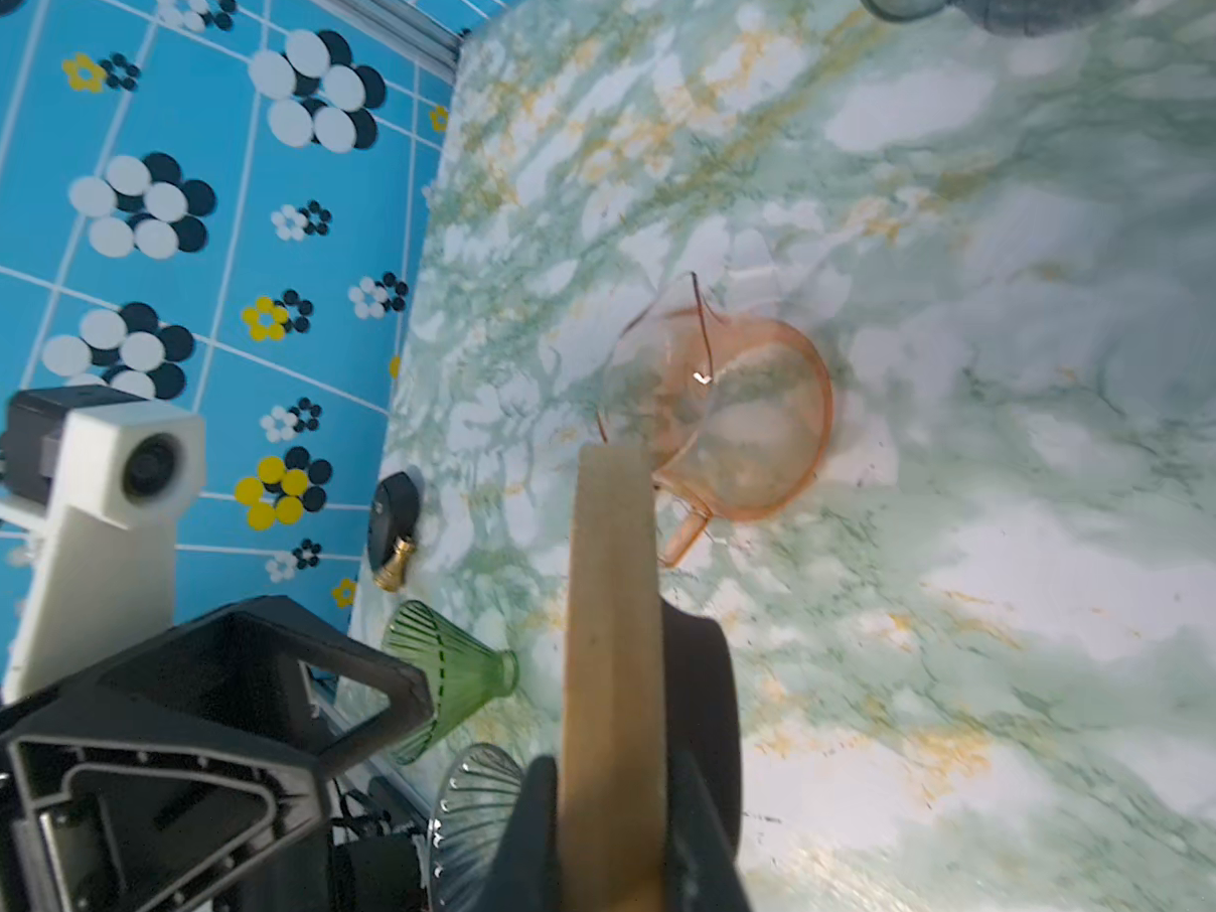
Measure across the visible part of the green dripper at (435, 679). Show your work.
True size ≈ 8.4 cm
Edge pixels: (392, 617), (463, 720)
Size in the image = √((463 - 392)² + (720 - 617)²) = 125 px
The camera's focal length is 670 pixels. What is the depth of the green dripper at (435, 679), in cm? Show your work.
Distance from the camera = focal length × true size / size in the image = 670 × 8.4 / 125 = 45.0 cm
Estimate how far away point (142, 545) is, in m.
0.213
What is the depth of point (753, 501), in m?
0.360
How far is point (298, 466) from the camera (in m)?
0.763
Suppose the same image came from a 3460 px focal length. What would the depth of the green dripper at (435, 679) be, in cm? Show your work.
Distance from the camera = focal length × true size / size in the image = 3460 × 8.4 / 125 = 232.5 cm
